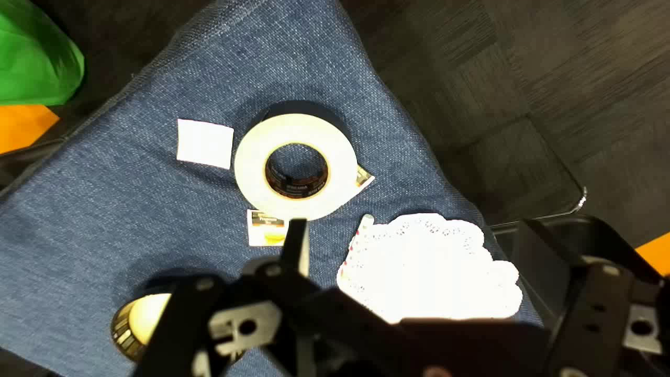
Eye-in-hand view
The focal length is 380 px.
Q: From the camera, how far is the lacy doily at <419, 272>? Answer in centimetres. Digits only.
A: 64.0
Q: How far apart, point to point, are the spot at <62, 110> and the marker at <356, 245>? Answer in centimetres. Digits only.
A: 124.7
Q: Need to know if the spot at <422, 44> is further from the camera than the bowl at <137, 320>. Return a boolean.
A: true
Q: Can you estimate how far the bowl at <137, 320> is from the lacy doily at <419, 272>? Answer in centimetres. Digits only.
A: 45.4
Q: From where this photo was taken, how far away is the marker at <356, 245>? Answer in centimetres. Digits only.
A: 59.3
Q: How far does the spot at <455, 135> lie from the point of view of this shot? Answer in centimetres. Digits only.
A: 136.5
